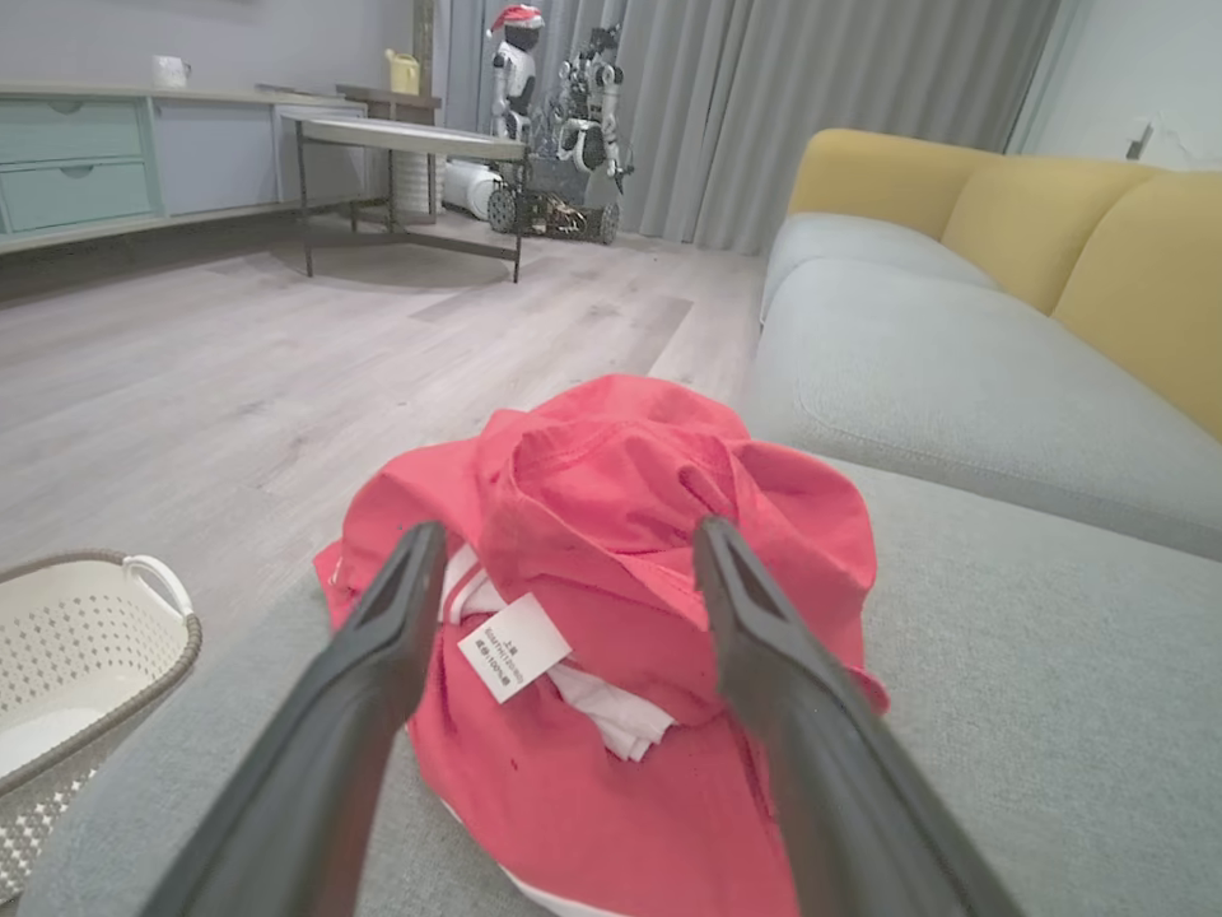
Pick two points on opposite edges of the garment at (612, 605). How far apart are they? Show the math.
Real size ≈ 20.7 cm
Endpoints: (501, 865), (701, 397)
Apparent size = √((701 − 501)² + (865 − 397)²) = 509 px
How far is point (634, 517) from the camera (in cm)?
22.1
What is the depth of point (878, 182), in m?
2.489
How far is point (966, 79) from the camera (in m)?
2.895
